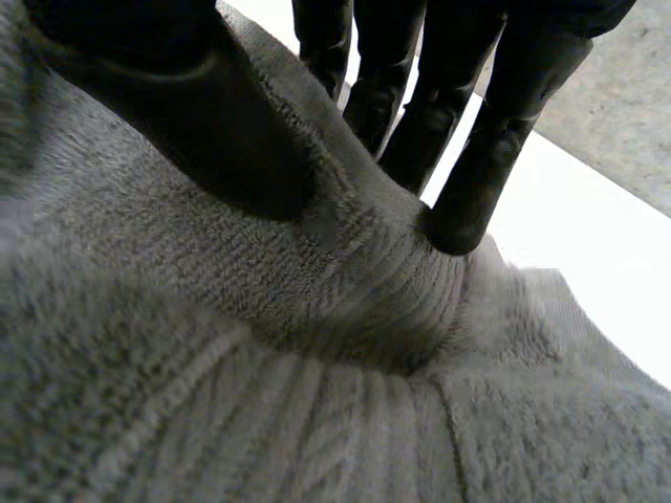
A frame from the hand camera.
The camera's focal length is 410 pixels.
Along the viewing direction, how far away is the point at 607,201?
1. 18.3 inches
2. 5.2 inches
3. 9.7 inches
1
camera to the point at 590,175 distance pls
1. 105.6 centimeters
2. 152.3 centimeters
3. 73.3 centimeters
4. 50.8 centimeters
4
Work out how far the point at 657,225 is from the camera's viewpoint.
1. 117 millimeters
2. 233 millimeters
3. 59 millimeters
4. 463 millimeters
4
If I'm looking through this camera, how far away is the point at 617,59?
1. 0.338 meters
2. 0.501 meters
2
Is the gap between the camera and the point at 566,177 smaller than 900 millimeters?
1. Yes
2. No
1
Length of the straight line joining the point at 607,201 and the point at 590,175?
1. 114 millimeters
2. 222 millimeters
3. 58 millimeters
3
